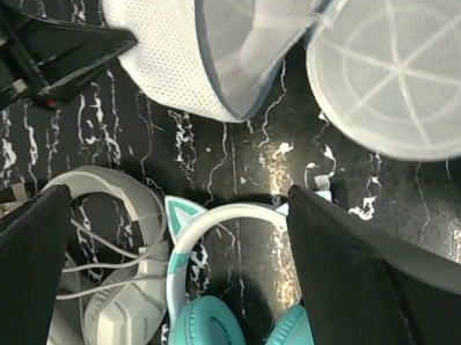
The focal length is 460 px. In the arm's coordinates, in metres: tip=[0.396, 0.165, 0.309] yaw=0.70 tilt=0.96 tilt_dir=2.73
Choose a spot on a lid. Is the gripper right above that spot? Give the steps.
Lid: pixel (426, 58)
Where the gripper would land: (359, 146)
Offset right in the picture ≈ 0.057 m
Offset up in the picture ≈ 0.064 m
Picture right, in the arm's axes = (cos(yaw), sin(yaw)) = (cos(0.70), sin(0.70)) = (0.765, 0.644)
Picture up, in the arm's axes = (-sin(yaw), cos(yaw)) = (-0.644, 0.765)
Move = offset right × picture right + offset up × picture up = 0.057 × (0.765, 0.644) + 0.064 × (-0.644, 0.765) = (0.002, 0.086) m
New position = tip + move = (0.396, 0.165) + (0.002, 0.086) = (0.398, 0.251) m
Length of the move = √(0.002² + 0.086²) = 0.086 m
Lined up (within 0.02 m)? 0.086 ≥ 0.02, so no
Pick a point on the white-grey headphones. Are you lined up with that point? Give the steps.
White-grey headphones: pixel (115, 317)
Where the gripper would land: (359, 146)
Offset right in the picture ≈ -0.212 m
Offset up in the picture ≈ -0.173 m
Picture right, in the arm's axes = (cos(yaw), sin(yaw)) = (cos(0.70), sin(0.70)) = (0.765, 0.644)
Picture up, in the arm's axes = (-sin(yaw), cos(yaw)) = (-0.644, 0.765)
Move = offset right × picture right + offset up × picture up = -0.212 × (0.765, 0.644) + (-0.173) × (-0.644, 0.765) = (-0.051, -0.269) m
New position = tip + move = (0.396, 0.165) + (-0.051, -0.269) = (0.345, -0.104) m
Length of the move = √((-0.051)² + (-0.269)²) = 0.274 m
Lined up (within 0.02 m)? 0.274 ≥ 0.02, so no
